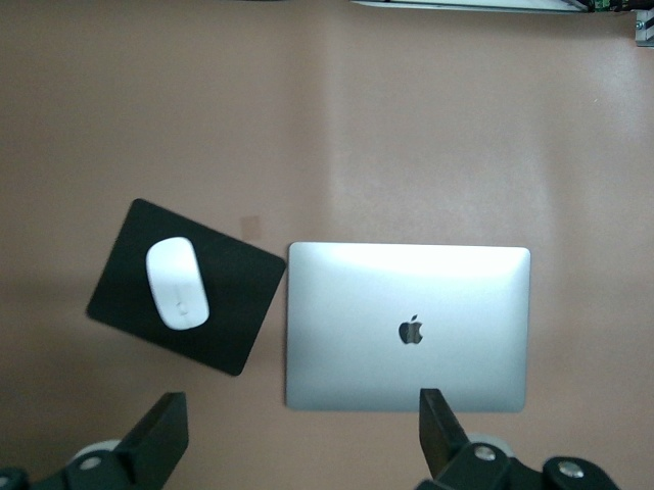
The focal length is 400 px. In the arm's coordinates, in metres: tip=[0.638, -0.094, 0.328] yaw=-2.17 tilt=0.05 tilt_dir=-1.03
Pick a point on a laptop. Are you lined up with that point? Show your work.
Laptop: at (391, 321)
Spot straight below the gripper: (316, 289)
Error right in the image: about 0.092 m
Error up in the image: about -0.043 m
Image right, in the arm's axes = (cos(yaw), sin(yaw)) = (cos(-2.17), sin(-2.17)) = (-0.564, -0.826)
Image up, in the arm's axes = (-sin(yaw), cos(yaw)) = (0.826, -0.564)
Move = error right * image right + error up * image up = 0.092 * (-0.564, -0.826) + (-0.043) * (0.826, -0.564) = (-0.087, -0.052) m
New position = tip + move = (0.638, -0.094) + (-0.087, -0.052) = (0.551, -0.146) m
Length of the move = sqrt((-0.087)^2 + (-0.052)^2) = 0.101 m
Lined up (within 0.02 m)? 0.101 >= 0.02, so no
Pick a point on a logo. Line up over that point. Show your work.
Logo: at (410, 329)
Spot straight below the gripper: (316, 289)
Error right in the image: about 0.115 m
Error up in the image: about -0.053 m
Image right, in the arm's axes = (cos(yaw), sin(yaw)) = (cos(-2.17), sin(-2.17)) = (-0.564, -0.826)
Image up, in the arm's axes = (-sin(yaw), cos(yaw)) = (0.826, -0.564)
Move = error right * image right + error up * image up = 0.115 * (-0.564, -0.826) + (-0.053) * (0.826, -0.564) = (-0.109, -0.065) m
New position = tip + move = (0.638, -0.094) + (-0.109, -0.065) = (0.529, -0.159) m
Length of the move = sqrt((-0.109)^2 + (-0.065)^2) = 0.127 m
Lined up already (within 0.02 m)? 0.127 >= 0.02, so no
